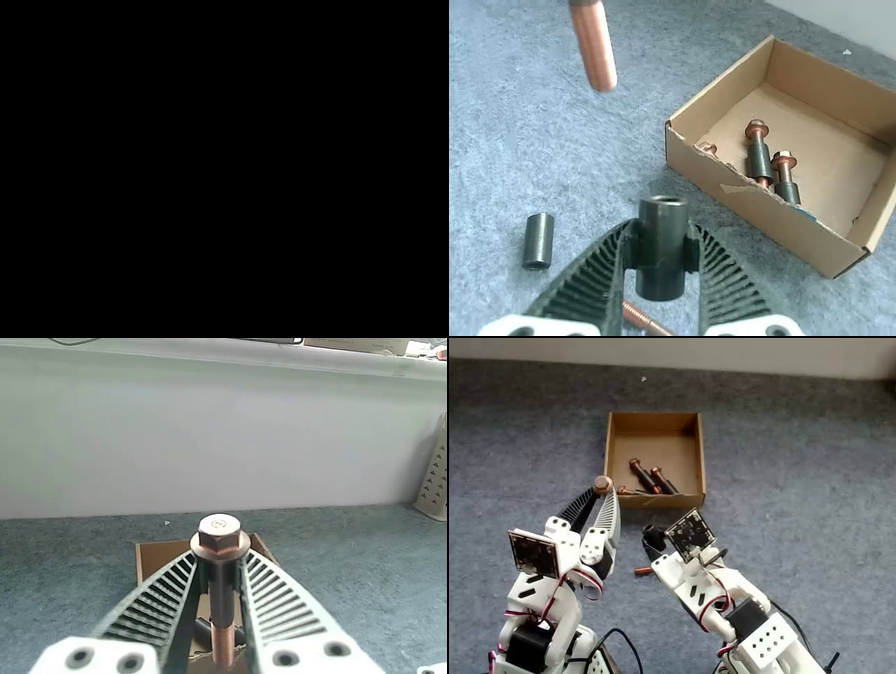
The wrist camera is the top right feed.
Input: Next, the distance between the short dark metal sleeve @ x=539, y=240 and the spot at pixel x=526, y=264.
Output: 16 millimetres.
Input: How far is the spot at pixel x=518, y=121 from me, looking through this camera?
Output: 293 millimetres.
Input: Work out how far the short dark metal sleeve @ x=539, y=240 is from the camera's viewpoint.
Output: 210 millimetres.
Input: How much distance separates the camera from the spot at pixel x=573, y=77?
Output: 335 millimetres.
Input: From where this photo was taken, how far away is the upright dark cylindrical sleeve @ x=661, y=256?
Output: 114 millimetres.
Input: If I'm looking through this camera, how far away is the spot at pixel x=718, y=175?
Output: 224 millimetres.
